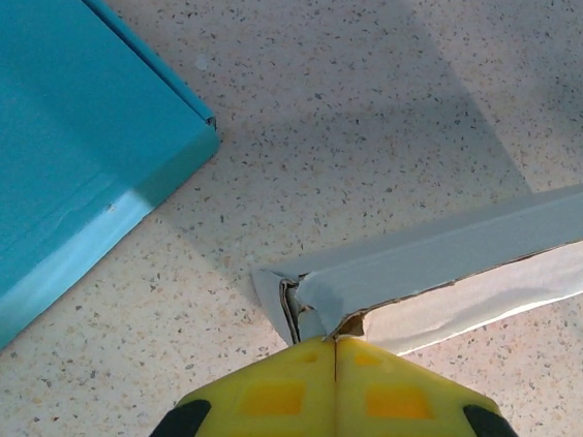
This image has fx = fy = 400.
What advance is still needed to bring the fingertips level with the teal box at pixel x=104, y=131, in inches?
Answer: 4.8
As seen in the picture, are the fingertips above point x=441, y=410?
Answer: yes
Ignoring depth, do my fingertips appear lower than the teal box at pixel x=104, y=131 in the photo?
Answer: yes
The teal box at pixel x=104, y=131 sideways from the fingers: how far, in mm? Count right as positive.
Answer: -113
